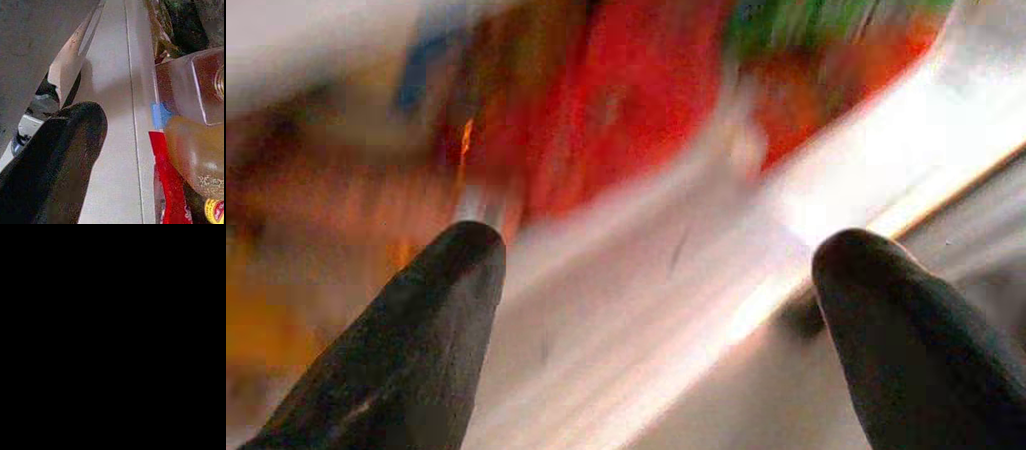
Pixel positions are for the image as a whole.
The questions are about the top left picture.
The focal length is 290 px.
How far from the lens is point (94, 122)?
0.305ft

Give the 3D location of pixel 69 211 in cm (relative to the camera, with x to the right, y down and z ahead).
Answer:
(-1.1, 2.5, 7.6)

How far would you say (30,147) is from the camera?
0.072 metres

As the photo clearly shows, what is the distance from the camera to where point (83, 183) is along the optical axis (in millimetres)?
88

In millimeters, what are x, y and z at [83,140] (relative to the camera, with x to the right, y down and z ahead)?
(-8, 8, 83)

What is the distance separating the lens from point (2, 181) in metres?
0.067

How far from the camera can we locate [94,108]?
9.4 centimetres

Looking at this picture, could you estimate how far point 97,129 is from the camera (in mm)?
96

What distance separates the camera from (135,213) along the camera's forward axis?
68.1cm

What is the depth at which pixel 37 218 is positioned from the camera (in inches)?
2.41

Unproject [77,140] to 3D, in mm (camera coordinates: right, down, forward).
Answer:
(-9, 7, 78)

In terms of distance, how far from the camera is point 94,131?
0.094 meters
